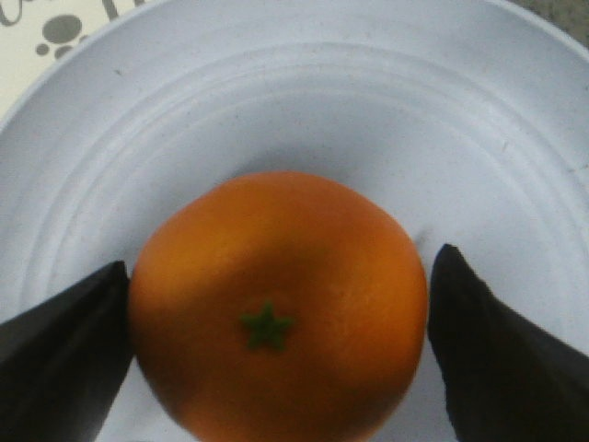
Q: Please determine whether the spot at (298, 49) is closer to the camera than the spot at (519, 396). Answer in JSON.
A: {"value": false}
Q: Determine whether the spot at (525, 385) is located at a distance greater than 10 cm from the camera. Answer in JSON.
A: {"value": false}
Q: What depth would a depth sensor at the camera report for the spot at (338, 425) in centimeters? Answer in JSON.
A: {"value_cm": 8.8}
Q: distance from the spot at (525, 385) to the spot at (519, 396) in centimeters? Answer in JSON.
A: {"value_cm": 0.3}
